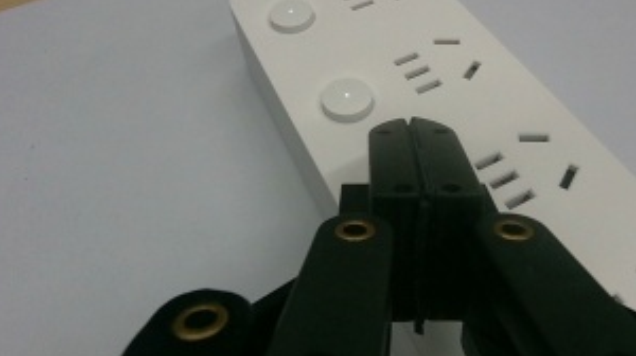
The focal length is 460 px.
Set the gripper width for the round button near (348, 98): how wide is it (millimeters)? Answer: 14 mm.
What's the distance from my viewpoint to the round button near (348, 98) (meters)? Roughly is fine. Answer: 0.13 m.
